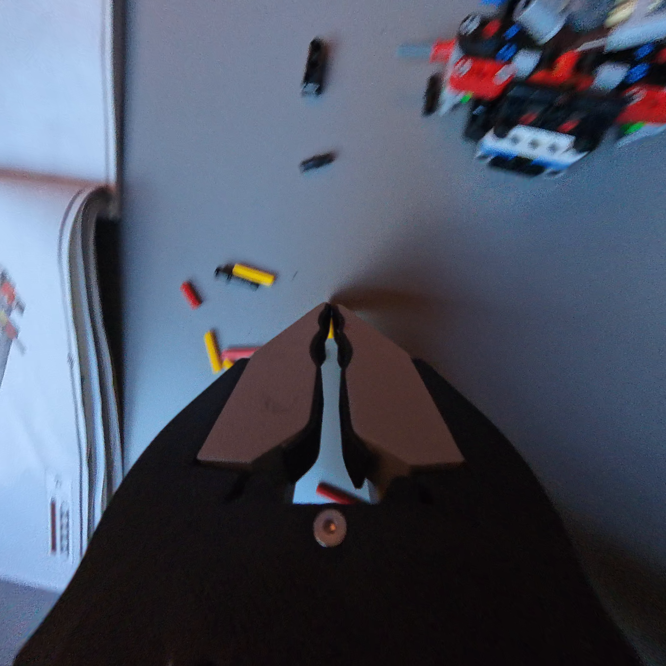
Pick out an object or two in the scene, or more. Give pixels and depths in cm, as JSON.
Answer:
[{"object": "black pin", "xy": [225, 271], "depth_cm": 15.5}]

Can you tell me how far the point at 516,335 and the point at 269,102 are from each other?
0.179 m

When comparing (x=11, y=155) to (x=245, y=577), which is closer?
(x=245, y=577)

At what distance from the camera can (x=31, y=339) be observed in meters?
0.161

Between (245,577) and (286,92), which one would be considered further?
(286,92)

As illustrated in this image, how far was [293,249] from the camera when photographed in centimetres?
15.5

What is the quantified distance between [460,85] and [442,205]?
0.152 ft

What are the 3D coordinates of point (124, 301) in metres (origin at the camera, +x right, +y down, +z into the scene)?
(-0.126, -0.019, 0.169)

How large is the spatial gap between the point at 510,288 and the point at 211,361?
16.7cm

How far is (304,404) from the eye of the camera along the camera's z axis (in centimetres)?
7.9

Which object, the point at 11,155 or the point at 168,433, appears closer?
the point at 168,433

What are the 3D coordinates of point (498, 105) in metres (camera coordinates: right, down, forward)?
(0.069, -0.095, 0.117)

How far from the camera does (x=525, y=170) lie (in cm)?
13.2

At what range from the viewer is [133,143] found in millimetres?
160

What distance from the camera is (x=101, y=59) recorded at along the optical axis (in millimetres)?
153

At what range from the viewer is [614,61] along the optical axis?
109 millimetres

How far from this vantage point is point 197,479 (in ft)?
0.200

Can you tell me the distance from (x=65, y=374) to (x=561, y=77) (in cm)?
27.5
